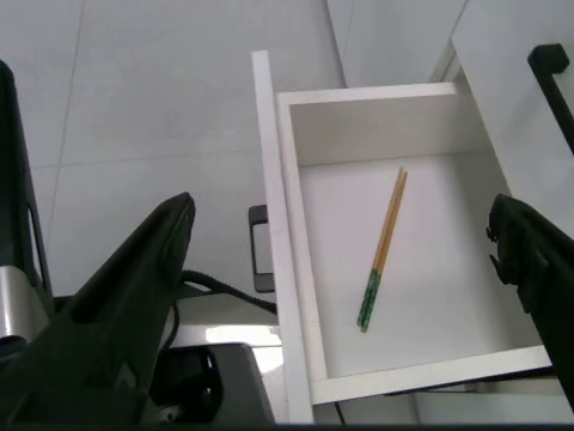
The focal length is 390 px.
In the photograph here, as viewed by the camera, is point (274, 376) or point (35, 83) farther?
point (35, 83)

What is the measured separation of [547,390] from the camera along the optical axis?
0.311 m

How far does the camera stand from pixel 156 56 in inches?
46.05

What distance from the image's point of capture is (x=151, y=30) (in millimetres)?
1218

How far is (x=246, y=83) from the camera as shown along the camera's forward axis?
1.096 metres

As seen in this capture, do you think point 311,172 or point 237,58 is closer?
point 311,172

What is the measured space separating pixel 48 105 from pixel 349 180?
3.284 feet

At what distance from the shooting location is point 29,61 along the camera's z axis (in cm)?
122.1

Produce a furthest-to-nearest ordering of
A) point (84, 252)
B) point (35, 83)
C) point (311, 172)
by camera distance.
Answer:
point (35, 83) > point (84, 252) > point (311, 172)

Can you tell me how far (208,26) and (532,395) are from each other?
1.221 m

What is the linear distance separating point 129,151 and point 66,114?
0.243m

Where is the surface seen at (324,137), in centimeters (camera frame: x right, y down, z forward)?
(4.8, -10.1, 49.9)

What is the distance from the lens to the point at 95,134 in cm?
108.0

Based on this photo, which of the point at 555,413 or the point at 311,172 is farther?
the point at 311,172

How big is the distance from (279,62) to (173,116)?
1.084 feet

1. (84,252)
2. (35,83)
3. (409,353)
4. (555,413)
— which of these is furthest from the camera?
(35,83)

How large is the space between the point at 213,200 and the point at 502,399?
28.88 inches

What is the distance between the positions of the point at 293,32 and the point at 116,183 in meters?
0.653

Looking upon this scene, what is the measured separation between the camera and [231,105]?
1.063 meters

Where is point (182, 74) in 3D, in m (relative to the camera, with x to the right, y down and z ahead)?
(-0.297, -0.400, 1.129)

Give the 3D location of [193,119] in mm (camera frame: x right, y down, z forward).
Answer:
(-250, -257, 1060)

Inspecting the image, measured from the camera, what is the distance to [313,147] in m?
0.522

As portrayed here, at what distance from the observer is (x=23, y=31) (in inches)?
50.33
